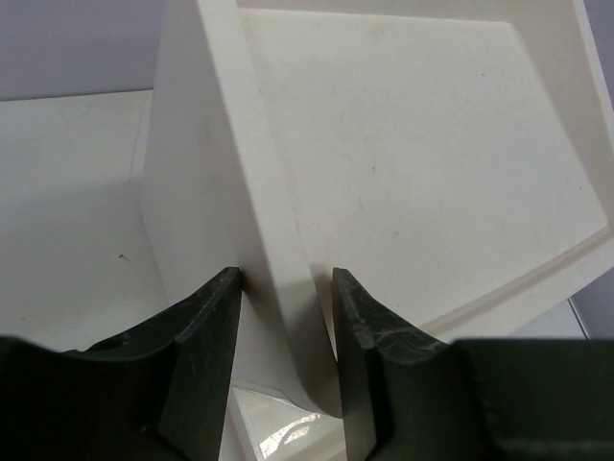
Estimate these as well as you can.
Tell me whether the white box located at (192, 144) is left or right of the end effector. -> left
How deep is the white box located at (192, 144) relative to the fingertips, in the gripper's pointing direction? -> 0.056 meters
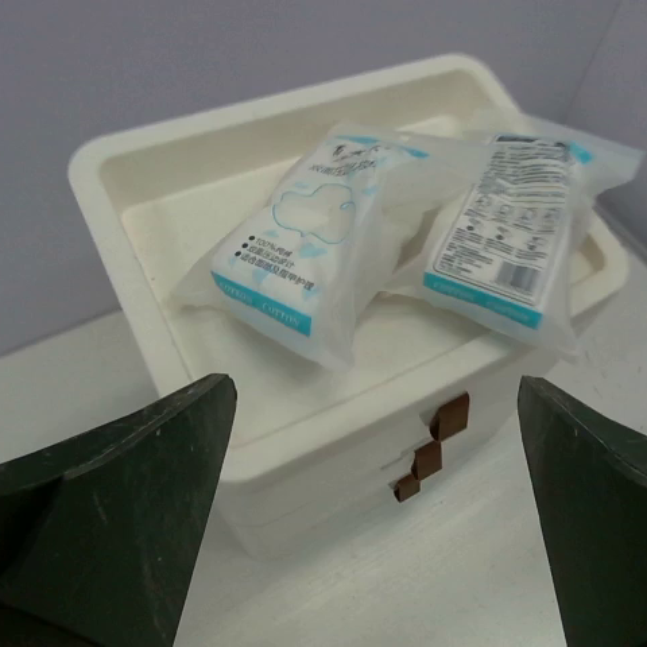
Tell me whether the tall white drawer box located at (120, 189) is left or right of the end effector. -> left
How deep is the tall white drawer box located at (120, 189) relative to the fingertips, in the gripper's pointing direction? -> 0.153 meters
